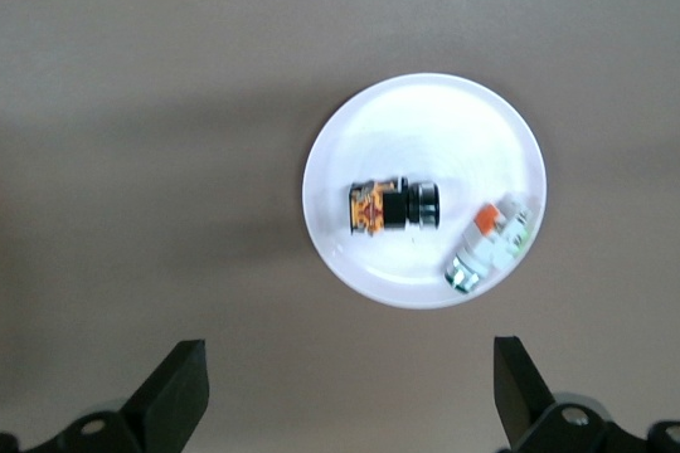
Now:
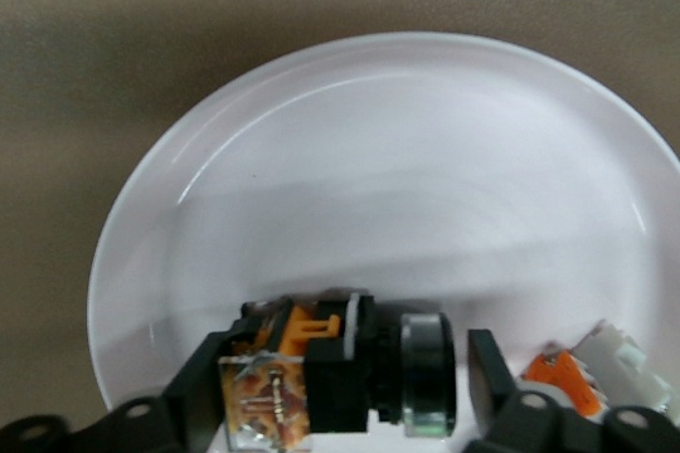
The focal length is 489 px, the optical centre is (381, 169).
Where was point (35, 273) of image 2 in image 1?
[271, 171]
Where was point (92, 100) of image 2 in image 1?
[303, 99]
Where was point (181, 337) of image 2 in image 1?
[330, 198]
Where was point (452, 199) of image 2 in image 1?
[440, 138]
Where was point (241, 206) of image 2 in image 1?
[357, 141]
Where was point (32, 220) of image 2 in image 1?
[273, 148]
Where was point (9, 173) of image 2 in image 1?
[268, 128]
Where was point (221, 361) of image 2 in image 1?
[352, 194]
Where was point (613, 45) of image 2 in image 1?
[501, 76]
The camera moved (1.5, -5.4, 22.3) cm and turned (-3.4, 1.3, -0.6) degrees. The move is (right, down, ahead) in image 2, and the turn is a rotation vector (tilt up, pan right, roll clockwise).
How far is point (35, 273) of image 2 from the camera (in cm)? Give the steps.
Same point in image 1: (271, 171)
Lens distortion: small
Corrected for the turn = (271, 171) rotated by (3.4, -1.3, 0.6) degrees = (259, 141)
Disparity in x = 259 - 35 = 224 px
Pixels from centre = 259 - 381 = -122 px
Depth = (focal length * move right - pixels from centre * move ahead) / disparity = (489 * 1.5 - (-122) * 22.3) / 224 = (733.5 - (-2720.6)) / 224 = 3454.1 / 224 = 15.4 cm
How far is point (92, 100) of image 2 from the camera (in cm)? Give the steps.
Same point in image 1: (303, 99)
Lens distortion: small
Corrected for the turn = (303, 99) rotated by (3.4, -1.3, 0.6) degrees = (292, 68)
Disparity in x = 292 - 92 = 200 px
Pixels from centre = 292 - 381 = -89 px
Depth = (focal length * move right - pixels from centre * move ahead) / disparity = (489 * 1.5 - (-89) * 22.3) / 200 = (733.5 - (-1984.7)) / 200 = 2718.2 / 200 = 13.6 cm
